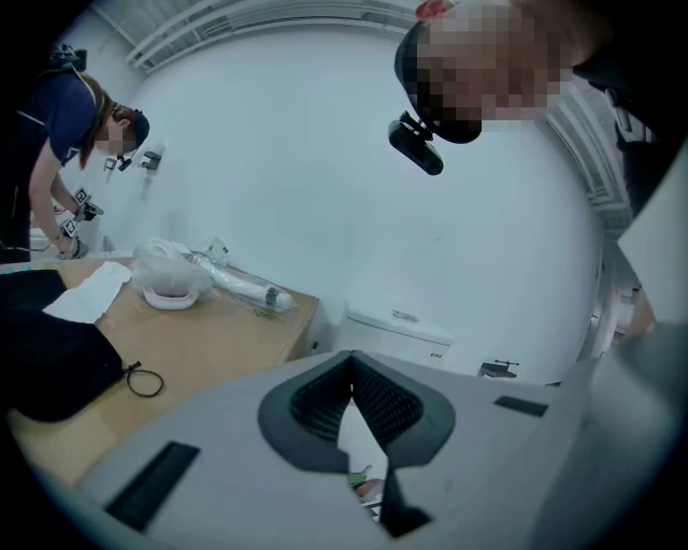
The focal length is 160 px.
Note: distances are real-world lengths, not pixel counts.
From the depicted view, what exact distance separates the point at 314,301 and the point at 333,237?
251mm

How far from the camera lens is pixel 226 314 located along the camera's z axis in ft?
1.053

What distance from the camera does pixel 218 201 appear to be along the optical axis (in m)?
0.592

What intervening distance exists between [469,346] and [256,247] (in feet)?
3.585

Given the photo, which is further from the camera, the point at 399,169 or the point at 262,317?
the point at 399,169

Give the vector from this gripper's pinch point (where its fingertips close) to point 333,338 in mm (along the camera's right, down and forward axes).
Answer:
(-58, 218, 527)

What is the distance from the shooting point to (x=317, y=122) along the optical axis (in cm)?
57.7

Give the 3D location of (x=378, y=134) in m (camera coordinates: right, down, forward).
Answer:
(0.147, -0.618, 0.586)

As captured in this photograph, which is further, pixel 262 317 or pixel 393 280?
pixel 393 280

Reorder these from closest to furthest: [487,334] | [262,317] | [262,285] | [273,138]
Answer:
1. [262,317]
2. [262,285]
3. [273,138]
4. [487,334]

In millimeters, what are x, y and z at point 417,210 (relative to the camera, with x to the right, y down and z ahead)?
(295, -260, 612)

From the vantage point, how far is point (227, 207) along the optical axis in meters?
0.596

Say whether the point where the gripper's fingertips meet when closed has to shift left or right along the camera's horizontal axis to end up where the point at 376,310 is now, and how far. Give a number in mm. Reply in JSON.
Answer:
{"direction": "right", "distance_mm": 85}

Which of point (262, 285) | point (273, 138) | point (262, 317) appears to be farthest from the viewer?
point (273, 138)

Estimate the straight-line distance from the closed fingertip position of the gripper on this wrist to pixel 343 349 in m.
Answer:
0.364

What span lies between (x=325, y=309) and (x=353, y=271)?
0.189 meters

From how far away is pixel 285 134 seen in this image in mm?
578

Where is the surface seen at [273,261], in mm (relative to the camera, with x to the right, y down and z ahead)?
(-287, -46, 612)

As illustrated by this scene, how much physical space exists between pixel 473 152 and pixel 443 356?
97.9cm

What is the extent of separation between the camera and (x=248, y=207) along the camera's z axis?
598mm

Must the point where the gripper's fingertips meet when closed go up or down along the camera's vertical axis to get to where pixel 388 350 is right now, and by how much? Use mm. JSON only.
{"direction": "down", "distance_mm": 169}

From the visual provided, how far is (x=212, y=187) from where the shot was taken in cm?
58.6

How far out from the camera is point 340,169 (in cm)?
59.5

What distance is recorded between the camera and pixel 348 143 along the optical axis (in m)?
0.588

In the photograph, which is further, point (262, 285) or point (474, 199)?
point (474, 199)

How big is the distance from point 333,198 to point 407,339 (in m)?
0.564

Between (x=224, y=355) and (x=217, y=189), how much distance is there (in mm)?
757
